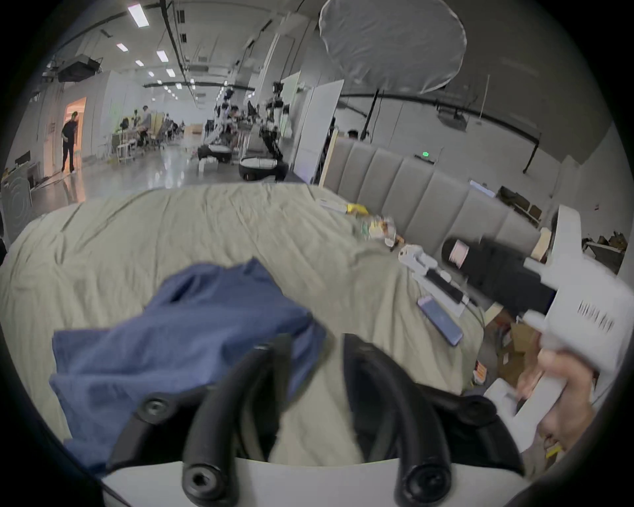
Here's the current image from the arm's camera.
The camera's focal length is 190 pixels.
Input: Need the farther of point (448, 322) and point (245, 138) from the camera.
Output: point (245, 138)
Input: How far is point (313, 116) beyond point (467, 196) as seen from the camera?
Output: 6.8 feet
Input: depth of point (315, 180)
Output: 8.9 feet
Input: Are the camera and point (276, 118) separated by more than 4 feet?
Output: yes
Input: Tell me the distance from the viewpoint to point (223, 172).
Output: 8.8 feet
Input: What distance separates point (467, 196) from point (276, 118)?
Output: 8.0 feet
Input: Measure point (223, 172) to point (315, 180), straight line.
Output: 5.1 feet
